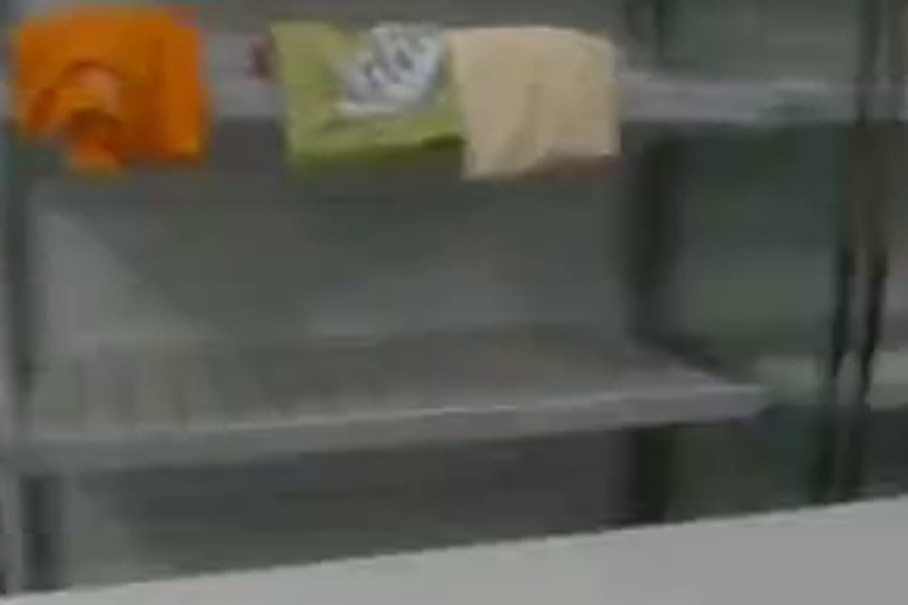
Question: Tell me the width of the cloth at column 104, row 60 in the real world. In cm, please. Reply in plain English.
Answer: Measured across, the cloth at column 104, row 60 comes to 18.2 cm.

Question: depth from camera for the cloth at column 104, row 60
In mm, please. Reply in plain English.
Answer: The z-distance from the camera to the cloth at column 104, row 60 is 991 mm.

